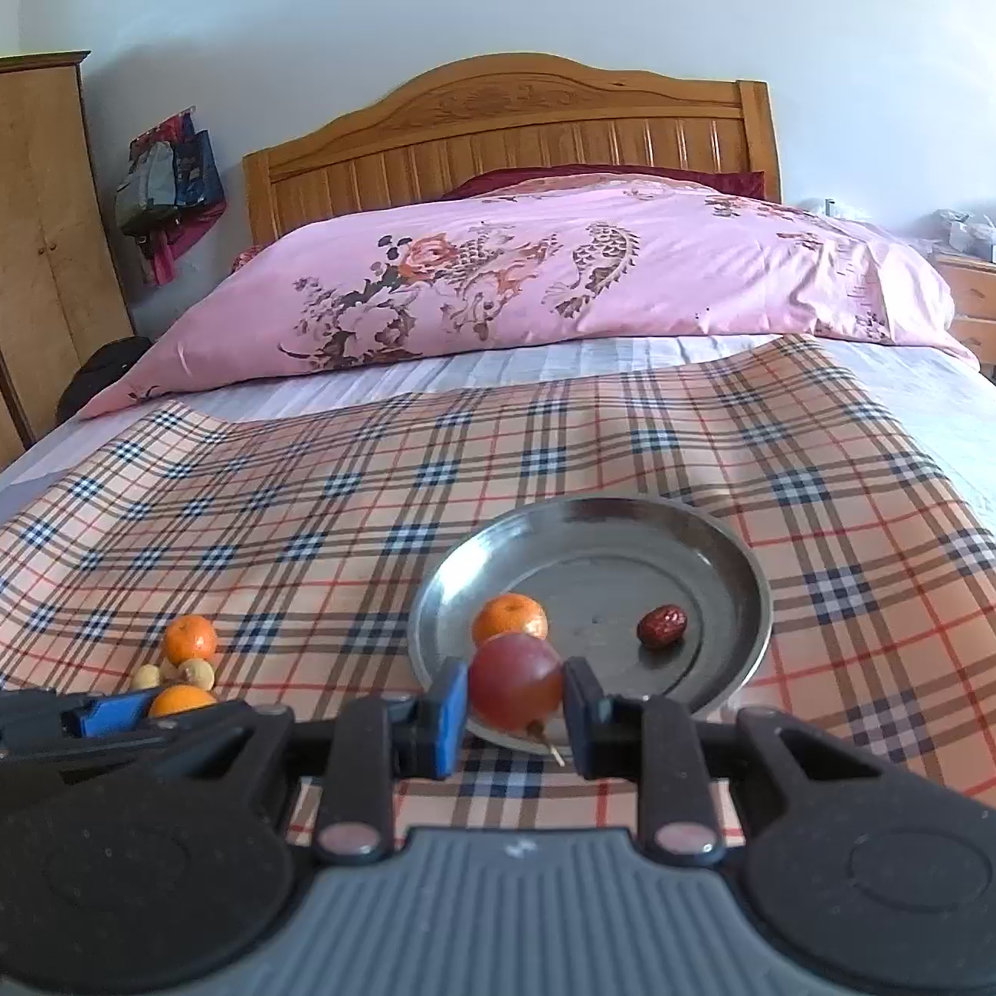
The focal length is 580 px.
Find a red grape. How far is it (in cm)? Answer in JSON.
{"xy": [516, 669], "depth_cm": 13.1}
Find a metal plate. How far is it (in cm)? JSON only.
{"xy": [601, 561], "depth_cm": 39.0}
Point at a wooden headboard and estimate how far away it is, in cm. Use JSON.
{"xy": [465, 119], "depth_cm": 159.1}
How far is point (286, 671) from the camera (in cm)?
34.6
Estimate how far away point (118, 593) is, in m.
0.450
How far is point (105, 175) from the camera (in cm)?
168.3
